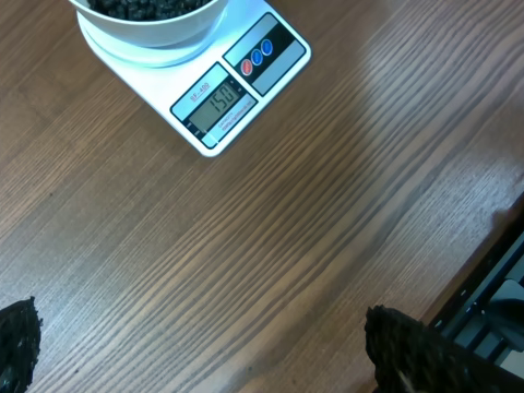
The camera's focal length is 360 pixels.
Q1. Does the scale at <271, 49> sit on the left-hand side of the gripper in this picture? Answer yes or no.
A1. No.

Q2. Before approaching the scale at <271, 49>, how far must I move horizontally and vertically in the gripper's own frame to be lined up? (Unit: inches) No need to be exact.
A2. right by 2, then up by 2

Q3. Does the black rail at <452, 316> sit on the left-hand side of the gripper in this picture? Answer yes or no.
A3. No.

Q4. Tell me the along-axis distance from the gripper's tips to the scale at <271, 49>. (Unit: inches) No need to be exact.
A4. 12

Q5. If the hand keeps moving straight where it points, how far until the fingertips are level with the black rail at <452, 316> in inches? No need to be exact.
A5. 7

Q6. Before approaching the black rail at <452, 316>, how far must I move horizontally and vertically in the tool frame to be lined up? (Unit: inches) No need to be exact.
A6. right by 9, then down by 7

